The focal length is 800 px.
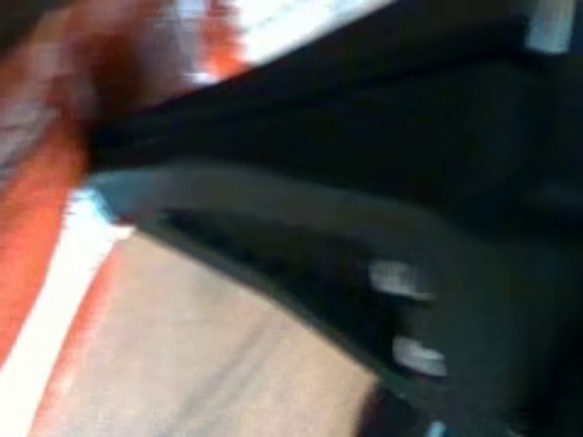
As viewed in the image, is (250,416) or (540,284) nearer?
(540,284)

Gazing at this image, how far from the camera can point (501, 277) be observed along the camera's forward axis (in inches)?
3.30

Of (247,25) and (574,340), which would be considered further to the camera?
(247,25)

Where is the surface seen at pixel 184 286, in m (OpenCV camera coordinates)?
(-0.027, 0.017, 0.201)

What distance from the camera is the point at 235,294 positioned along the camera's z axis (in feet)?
0.747

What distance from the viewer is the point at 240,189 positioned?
10.5cm

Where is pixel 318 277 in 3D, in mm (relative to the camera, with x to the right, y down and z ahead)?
(4, 9, 128)

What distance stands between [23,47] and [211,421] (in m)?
0.139

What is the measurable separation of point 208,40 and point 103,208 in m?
0.035

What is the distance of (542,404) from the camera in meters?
0.098

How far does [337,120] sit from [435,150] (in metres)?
0.015

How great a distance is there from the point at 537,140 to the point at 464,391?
0.040 meters

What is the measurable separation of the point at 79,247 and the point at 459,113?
71 mm

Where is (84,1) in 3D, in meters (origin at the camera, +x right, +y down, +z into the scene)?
(-0.032, -0.034, 0.123)

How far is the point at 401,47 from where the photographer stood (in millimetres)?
101

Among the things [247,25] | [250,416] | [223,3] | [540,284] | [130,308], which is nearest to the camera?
[540,284]

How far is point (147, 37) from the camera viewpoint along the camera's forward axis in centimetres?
13.0

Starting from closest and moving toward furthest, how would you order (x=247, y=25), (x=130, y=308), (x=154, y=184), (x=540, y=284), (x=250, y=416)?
(x=540, y=284), (x=154, y=184), (x=130, y=308), (x=247, y=25), (x=250, y=416)

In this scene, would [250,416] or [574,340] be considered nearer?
[574,340]

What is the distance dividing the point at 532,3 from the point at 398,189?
0.029m

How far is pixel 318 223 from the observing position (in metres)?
0.099

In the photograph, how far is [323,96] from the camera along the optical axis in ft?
0.341

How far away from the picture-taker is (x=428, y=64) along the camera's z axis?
0.099m
